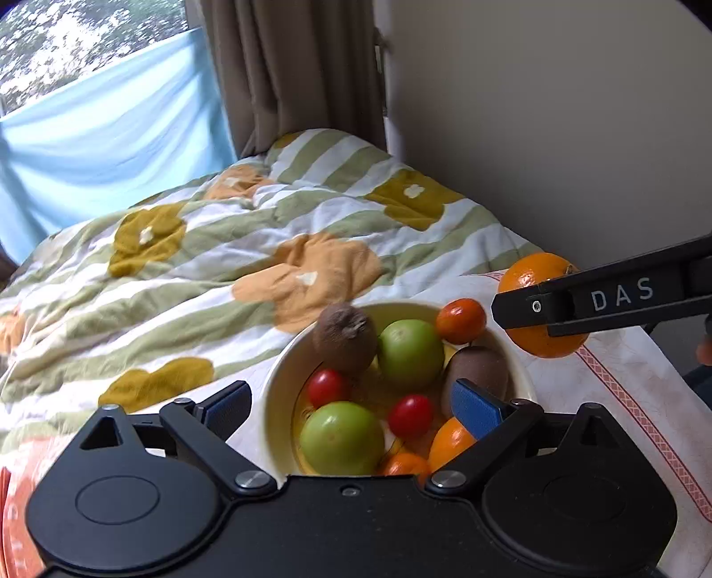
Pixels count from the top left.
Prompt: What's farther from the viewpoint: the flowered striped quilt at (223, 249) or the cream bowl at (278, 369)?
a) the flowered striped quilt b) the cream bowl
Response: a

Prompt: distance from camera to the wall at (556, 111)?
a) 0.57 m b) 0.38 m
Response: a

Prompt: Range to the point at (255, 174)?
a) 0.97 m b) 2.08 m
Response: a

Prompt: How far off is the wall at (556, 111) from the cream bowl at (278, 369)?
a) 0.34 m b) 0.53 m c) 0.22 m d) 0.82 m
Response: d

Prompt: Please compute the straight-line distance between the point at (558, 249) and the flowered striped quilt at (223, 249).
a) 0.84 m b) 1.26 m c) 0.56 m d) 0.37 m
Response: a

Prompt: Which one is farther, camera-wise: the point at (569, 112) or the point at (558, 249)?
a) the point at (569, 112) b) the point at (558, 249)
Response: b

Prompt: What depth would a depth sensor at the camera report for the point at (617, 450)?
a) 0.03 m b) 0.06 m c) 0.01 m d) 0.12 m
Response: b

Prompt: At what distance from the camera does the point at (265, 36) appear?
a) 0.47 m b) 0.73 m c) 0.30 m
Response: b

